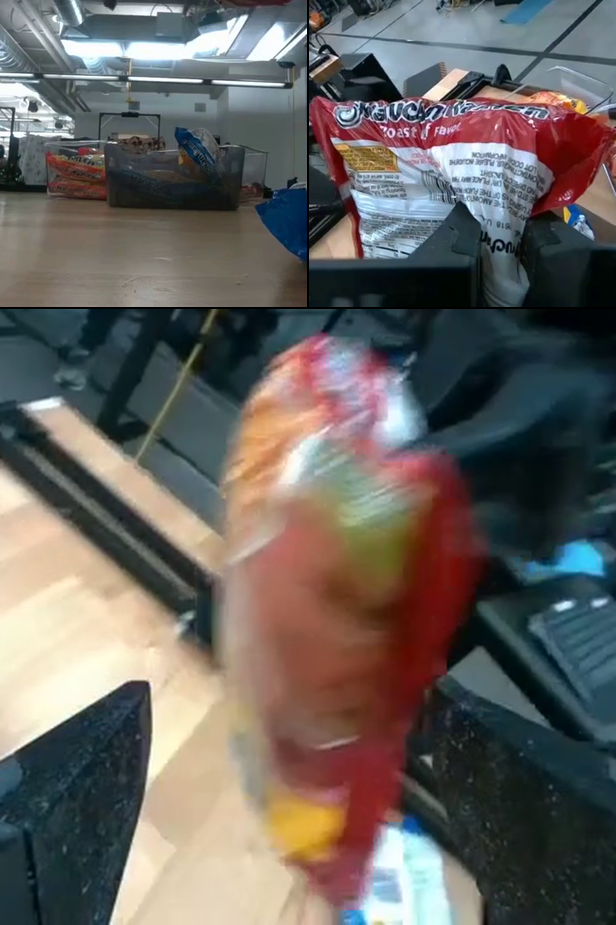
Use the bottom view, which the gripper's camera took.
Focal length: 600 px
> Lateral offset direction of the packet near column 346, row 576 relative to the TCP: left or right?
right
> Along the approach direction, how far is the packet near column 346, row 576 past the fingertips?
7 millimetres
